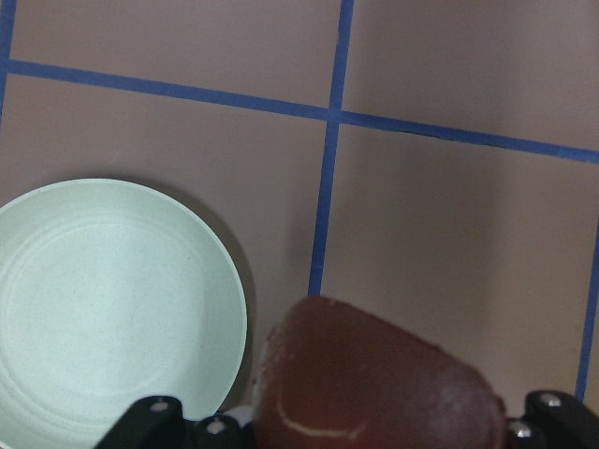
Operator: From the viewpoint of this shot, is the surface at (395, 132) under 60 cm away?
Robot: Yes.
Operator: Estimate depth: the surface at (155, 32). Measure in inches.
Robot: 13 in.
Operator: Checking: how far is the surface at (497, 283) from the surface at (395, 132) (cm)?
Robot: 15 cm.
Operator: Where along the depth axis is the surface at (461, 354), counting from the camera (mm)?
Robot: 358 mm.
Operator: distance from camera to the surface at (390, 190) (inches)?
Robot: 14 in.
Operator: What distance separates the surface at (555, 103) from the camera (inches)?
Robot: 14 in.
